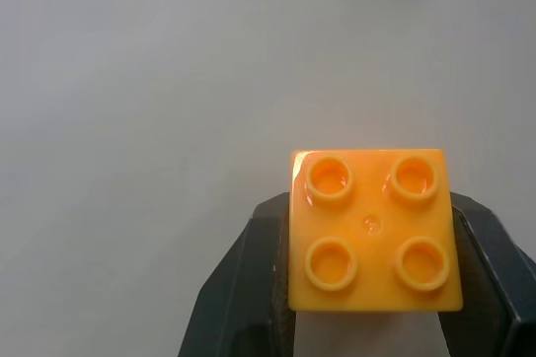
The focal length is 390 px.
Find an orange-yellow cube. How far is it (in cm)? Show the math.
Position in the image: (373, 249)
Edges: (289, 230), (452, 230)
Size in the image = 452 - 289 = 163 px
Actual size ~ 3.3 cm
Depth = focal length * actual size / size in the image = 390 * 3.3 / 163 = 7.9 cm
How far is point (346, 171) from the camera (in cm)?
8.0
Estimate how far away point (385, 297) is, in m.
0.074
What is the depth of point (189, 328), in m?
0.061
